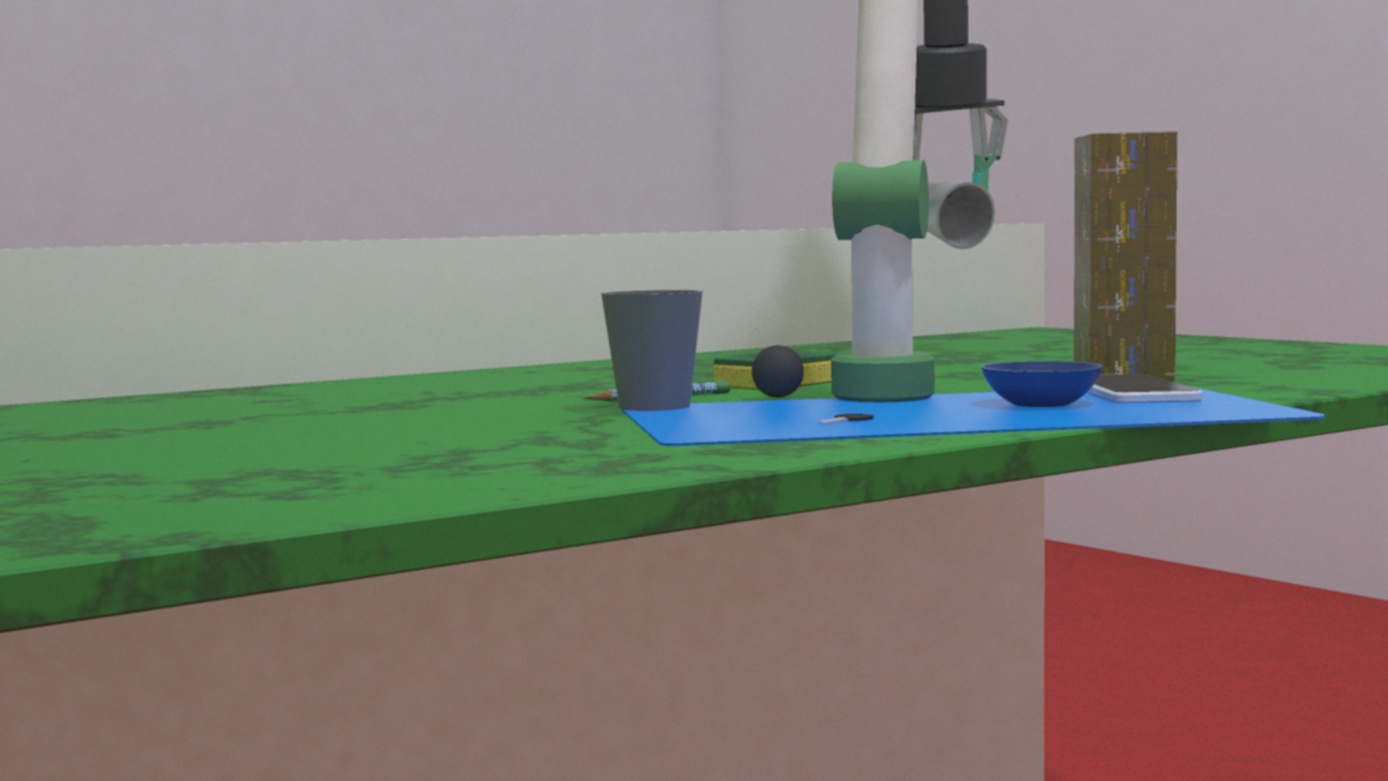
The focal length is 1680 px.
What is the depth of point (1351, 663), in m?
3.04
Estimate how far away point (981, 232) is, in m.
1.76
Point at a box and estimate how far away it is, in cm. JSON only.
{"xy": [1125, 252], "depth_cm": 143.9}
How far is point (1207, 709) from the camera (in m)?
2.78
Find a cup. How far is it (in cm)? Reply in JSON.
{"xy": [652, 346], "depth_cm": 126.8}
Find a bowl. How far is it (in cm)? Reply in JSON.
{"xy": [1041, 382], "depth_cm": 122.9}
